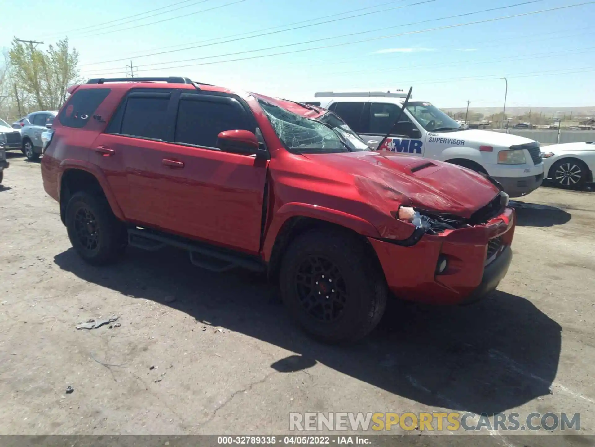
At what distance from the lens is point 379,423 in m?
2.79

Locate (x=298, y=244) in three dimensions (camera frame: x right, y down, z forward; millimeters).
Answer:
(11, 163, 3590)

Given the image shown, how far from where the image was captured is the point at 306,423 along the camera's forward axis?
9.15ft

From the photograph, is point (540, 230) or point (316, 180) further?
point (540, 230)

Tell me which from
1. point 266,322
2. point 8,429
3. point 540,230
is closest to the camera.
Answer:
point 8,429

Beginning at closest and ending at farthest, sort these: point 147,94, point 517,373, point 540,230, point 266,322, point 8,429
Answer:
point 8,429 → point 517,373 → point 266,322 → point 147,94 → point 540,230

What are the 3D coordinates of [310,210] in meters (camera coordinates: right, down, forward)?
(0.09, -0.09, 3.42)

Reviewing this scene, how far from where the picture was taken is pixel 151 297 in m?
4.51

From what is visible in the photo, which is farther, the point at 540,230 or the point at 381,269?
the point at 540,230

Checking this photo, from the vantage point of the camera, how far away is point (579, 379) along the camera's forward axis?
3238 millimetres

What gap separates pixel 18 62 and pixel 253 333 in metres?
46.6

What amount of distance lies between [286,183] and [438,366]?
1.80m

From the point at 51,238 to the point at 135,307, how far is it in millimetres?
2919

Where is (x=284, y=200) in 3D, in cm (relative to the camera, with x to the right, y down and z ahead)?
(-10, -18, 359)

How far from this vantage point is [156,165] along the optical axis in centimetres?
438

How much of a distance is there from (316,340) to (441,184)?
1600mm

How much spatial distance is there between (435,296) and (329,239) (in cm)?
86

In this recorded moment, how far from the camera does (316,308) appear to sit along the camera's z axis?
364 cm

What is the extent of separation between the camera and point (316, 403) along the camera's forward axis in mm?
2961

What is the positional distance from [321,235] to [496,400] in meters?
1.64

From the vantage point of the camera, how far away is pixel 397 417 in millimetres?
2828

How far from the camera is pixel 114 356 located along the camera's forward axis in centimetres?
347

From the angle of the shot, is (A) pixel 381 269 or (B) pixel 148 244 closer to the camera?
(A) pixel 381 269
